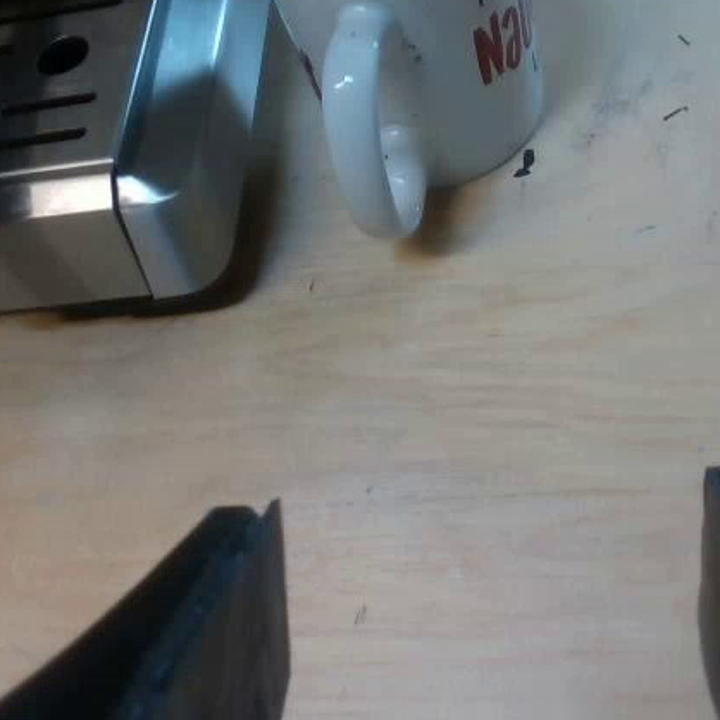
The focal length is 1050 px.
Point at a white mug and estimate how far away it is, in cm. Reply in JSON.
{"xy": [398, 14], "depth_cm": 30.8}
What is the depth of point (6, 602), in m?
0.315
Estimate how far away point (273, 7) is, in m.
0.437
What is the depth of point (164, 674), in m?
0.082
